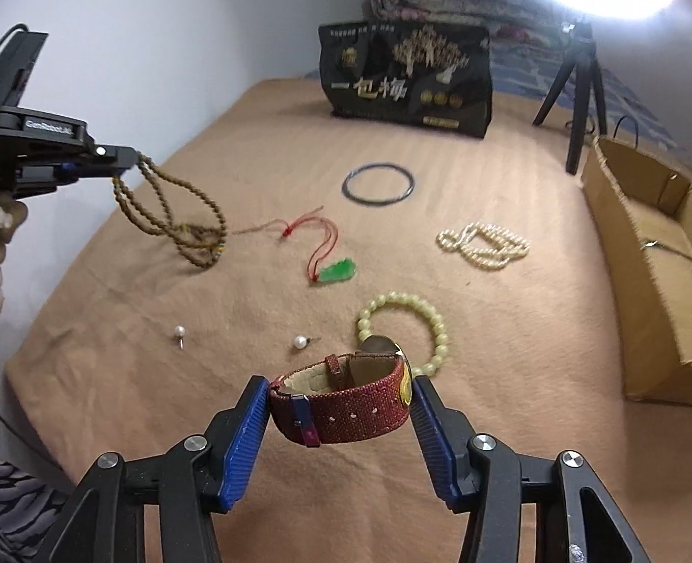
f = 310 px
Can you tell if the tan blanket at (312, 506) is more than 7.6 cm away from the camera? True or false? True.
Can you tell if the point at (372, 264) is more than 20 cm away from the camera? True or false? True.
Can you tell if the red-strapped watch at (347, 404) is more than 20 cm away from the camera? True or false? False.
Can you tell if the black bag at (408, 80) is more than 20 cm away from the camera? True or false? True.
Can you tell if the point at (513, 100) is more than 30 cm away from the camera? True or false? True.
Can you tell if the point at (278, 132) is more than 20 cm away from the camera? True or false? True.
